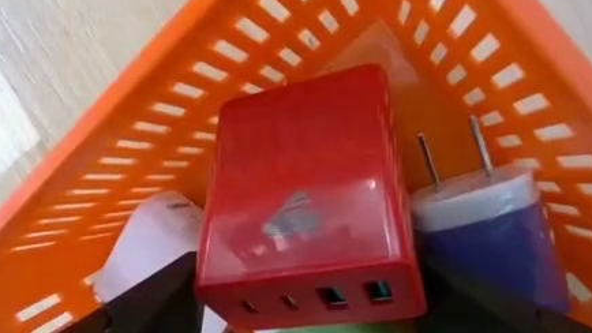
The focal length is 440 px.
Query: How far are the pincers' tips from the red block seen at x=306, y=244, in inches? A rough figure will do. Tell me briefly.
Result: Straight-line range from the fingertips to the red block seen at x=306, y=244: 1 in.
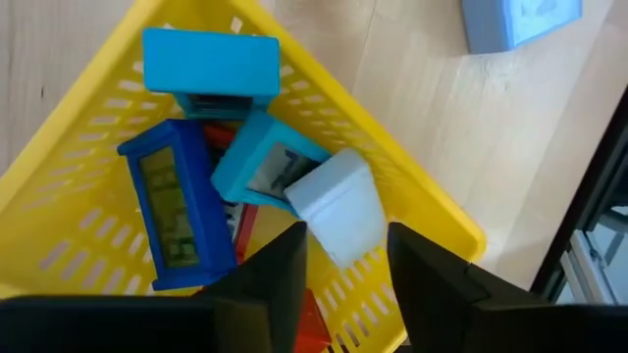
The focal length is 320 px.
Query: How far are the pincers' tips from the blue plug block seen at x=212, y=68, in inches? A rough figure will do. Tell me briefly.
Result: Straight-line range from the fingertips to the blue plug block seen at x=212, y=68: 3 in.
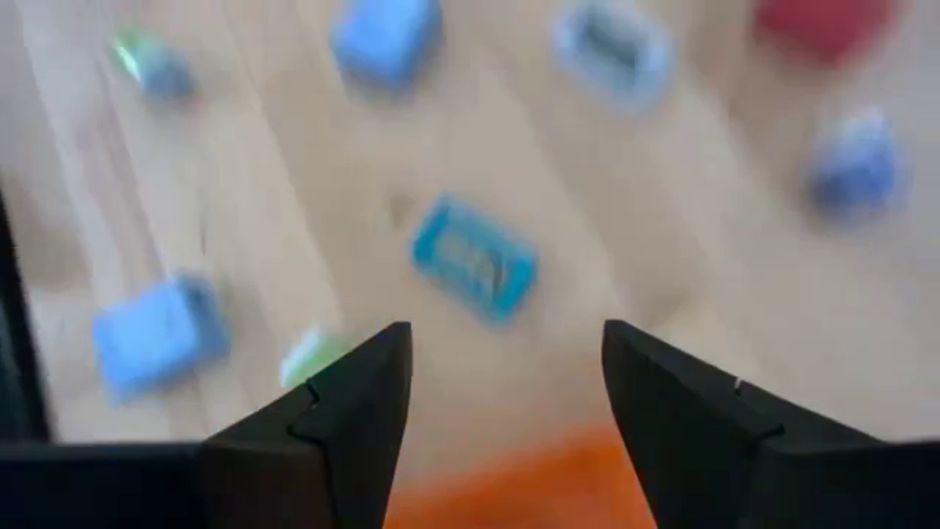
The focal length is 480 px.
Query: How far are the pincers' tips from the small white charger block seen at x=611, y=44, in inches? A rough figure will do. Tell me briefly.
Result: Straight-line range from the fingertips to the small white charger block seen at x=611, y=44: 9 in.
